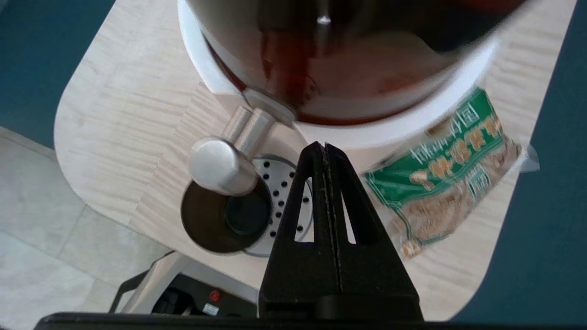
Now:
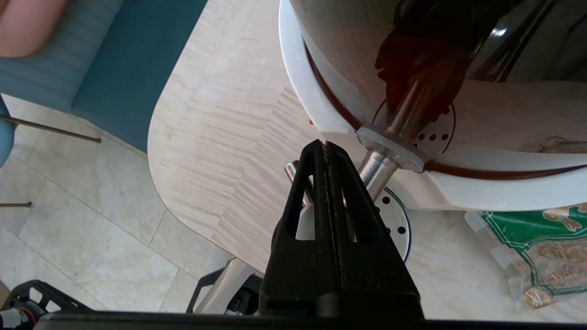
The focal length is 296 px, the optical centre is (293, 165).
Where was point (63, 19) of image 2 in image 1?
out of view
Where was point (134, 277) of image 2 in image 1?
[38, 294]
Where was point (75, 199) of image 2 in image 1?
out of view
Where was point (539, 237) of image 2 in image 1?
[407, 197]
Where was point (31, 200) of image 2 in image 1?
out of view
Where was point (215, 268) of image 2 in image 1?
[138, 272]
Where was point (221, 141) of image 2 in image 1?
[138, 128]
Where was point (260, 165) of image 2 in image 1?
[179, 150]
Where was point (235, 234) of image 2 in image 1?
[153, 219]
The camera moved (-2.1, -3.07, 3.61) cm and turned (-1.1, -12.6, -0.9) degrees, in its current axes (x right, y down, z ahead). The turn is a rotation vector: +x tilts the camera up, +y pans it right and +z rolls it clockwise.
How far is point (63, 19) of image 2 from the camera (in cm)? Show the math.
In image 1: out of view, so can't triangulate
Depth ≈ 81.8 cm
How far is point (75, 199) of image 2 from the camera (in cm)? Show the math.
In image 1: out of view, so can't triangulate
Depth ≈ 151.0 cm
